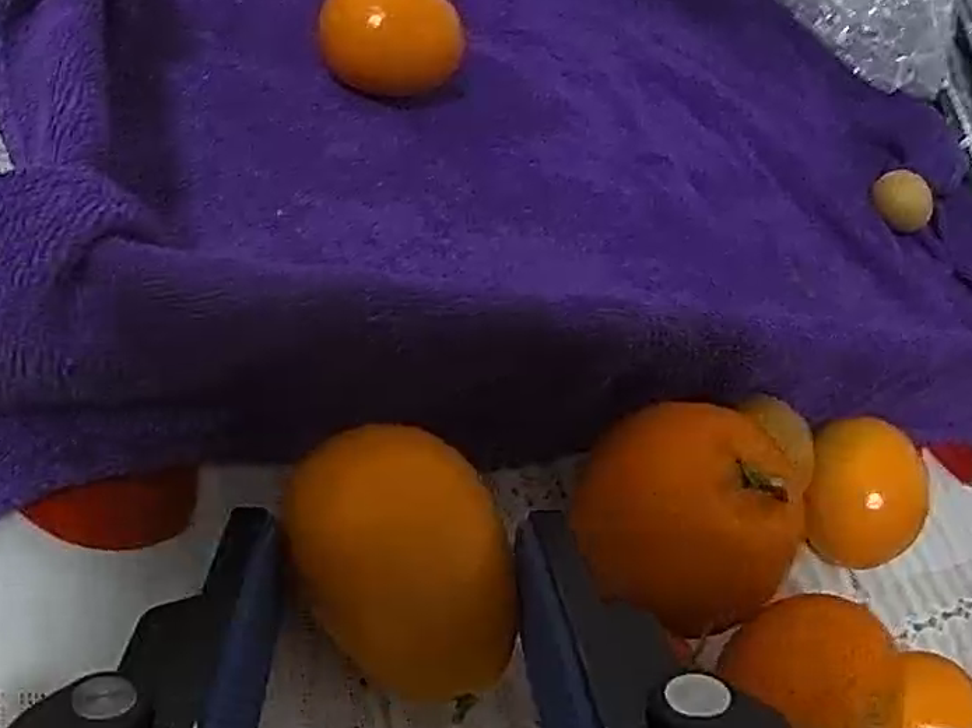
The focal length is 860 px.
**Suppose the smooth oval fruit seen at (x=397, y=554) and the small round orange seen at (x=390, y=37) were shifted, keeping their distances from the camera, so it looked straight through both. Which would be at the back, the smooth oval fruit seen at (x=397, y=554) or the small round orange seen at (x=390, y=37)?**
The small round orange.

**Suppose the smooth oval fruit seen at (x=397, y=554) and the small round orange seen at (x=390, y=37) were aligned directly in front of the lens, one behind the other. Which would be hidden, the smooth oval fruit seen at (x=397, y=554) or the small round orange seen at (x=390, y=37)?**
The small round orange.

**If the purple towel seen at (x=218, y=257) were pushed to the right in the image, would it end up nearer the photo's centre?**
Yes.

